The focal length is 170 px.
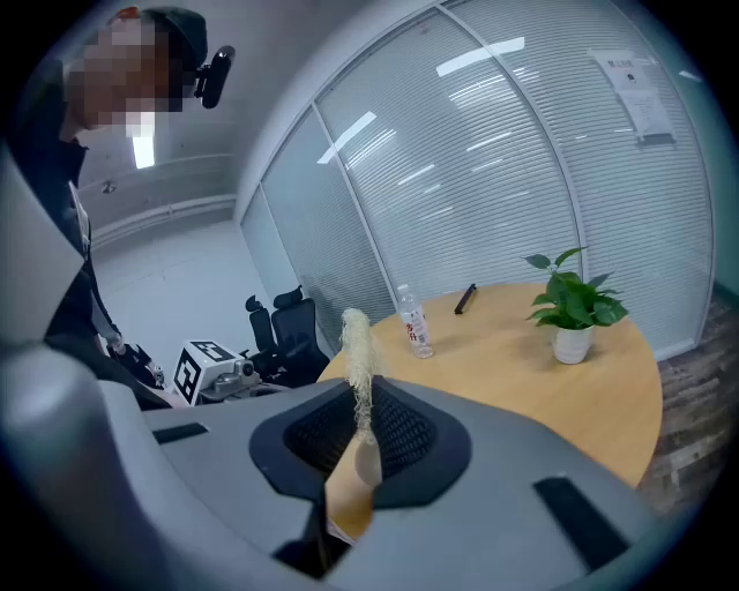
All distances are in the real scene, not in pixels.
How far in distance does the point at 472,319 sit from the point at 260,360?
2.125 metres

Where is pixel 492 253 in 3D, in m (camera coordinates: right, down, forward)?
(0.590, -0.183, 0.731)

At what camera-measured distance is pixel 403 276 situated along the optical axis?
1082 millimetres

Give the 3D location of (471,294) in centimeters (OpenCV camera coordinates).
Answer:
(47.5, 1.8, 74.8)

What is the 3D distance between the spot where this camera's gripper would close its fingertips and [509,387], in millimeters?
356

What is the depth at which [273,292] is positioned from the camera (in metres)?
2.434

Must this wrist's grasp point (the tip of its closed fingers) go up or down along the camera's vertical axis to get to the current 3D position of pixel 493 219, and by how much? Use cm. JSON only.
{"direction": "up", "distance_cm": 38.5}

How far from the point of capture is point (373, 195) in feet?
3.286

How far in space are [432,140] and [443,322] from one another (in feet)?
2.900

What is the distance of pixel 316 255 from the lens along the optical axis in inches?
60.86

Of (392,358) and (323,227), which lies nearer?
(392,358)

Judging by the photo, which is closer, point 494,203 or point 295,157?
point 494,203

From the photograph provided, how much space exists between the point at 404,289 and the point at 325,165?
4.058 ft

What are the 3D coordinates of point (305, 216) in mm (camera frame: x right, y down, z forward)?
(-591, -681, 1458)

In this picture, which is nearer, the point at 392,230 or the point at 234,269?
the point at 392,230

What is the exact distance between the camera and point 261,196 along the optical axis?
1.769 meters

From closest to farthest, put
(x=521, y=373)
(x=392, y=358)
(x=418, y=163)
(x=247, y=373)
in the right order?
(x=247, y=373) → (x=521, y=373) → (x=392, y=358) → (x=418, y=163)

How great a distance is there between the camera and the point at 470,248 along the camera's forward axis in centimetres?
78.9

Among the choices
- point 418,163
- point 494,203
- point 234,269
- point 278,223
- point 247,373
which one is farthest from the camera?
point 234,269

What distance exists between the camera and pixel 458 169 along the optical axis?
67.9 centimetres

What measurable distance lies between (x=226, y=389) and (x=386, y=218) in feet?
3.476

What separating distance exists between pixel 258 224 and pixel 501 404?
2.752 meters

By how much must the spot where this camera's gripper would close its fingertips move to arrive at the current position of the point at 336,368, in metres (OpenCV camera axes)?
(-0.121, 0.241, 0.513)

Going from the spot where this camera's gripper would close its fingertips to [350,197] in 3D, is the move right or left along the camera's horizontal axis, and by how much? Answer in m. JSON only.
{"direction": "left", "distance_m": 0.132}

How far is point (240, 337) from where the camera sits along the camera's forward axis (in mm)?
2176

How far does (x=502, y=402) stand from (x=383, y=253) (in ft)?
3.249

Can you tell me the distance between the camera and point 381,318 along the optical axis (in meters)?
1.354
